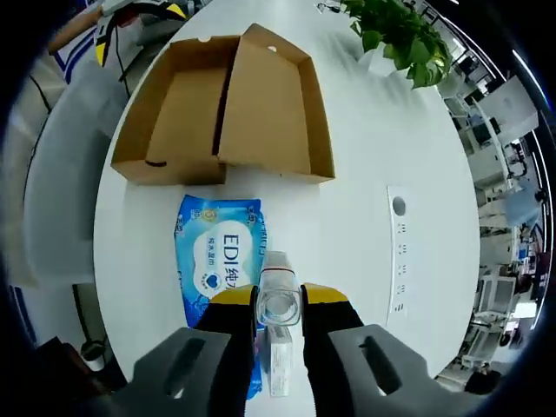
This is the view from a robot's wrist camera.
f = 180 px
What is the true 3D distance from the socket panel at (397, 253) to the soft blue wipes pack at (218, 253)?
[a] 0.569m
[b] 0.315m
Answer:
[b]
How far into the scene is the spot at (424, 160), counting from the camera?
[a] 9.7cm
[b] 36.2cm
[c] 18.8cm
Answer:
[b]
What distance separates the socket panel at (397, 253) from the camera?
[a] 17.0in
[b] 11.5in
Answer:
[b]
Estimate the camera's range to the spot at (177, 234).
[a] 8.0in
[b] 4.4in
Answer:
[a]
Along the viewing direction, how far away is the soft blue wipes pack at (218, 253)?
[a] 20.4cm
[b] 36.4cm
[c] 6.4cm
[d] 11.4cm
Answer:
[a]
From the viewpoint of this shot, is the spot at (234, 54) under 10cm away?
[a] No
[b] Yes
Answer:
[a]
